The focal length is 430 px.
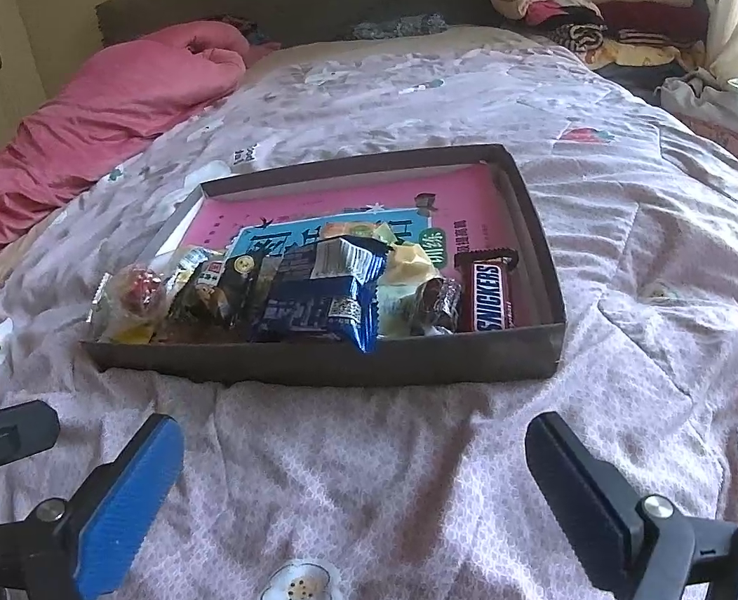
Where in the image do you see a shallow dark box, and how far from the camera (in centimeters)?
(333,365), 22.1 centimeters

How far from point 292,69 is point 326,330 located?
970 mm

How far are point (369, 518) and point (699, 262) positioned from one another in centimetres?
28.0

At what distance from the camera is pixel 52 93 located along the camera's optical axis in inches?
80.38

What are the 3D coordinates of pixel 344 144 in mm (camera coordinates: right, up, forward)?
(-30, 196, 520)

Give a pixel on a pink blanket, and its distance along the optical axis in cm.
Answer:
(46, 140), 59.1 cm

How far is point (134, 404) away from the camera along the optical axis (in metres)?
0.23

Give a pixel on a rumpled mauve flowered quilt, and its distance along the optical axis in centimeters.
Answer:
(642, 401), 18.0 centimeters

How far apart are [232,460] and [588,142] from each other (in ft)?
1.52

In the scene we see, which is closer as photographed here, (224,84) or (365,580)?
(365,580)

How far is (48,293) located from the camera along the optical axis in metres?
0.36

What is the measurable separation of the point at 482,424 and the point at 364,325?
71 mm

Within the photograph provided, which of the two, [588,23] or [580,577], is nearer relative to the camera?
[580,577]

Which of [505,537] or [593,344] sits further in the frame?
[593,344]

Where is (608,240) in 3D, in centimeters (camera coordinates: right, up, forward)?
(17.5, 4.3, 27.8)

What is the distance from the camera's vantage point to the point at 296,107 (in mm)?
685

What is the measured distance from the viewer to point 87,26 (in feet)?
5.93

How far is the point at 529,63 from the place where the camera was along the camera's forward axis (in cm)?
80.0

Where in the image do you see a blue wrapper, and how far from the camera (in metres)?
(320, 309), 0.204 metres

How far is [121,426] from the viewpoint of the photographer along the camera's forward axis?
21.8cm

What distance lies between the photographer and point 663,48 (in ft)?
3.80
